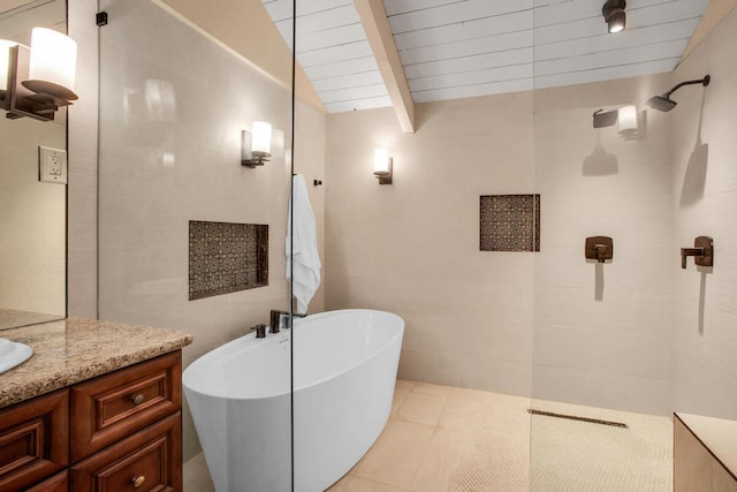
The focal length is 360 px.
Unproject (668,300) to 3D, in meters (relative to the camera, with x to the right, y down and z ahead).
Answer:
(1.07, 0.19, 1.27)

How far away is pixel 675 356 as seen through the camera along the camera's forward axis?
1.25 metres

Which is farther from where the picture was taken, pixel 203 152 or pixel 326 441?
pixel 326 441

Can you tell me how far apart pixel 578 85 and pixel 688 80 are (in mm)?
461

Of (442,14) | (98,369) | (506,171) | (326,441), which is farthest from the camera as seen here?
(506,171)

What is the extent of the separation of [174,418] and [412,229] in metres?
2.23

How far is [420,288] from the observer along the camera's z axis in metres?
2.98

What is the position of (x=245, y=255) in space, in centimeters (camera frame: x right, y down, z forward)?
(-49, 4, 142)

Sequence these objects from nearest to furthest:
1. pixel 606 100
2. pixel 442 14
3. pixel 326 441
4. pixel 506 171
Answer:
pixel 606 100, pixel 326 441, pixel 442 14, pixel 506 171

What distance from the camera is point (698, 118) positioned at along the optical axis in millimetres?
1153

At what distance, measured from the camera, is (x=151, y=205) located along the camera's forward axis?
48.9 inches

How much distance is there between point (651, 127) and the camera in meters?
1.30

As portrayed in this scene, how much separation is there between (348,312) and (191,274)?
5.51 feet

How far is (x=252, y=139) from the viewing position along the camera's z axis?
1411mm

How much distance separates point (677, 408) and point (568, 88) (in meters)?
1.36

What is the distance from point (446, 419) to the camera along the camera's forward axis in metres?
2.42

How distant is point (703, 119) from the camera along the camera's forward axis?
1142 millimetres

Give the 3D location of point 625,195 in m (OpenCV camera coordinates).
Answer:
(0.98, -0.19, 1.36)

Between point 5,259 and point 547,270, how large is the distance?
87.0 inches

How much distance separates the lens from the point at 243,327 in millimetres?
1435

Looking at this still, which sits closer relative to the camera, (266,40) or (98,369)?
(98,369)

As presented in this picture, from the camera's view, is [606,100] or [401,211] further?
[401,211]

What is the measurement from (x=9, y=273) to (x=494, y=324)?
2748 mm
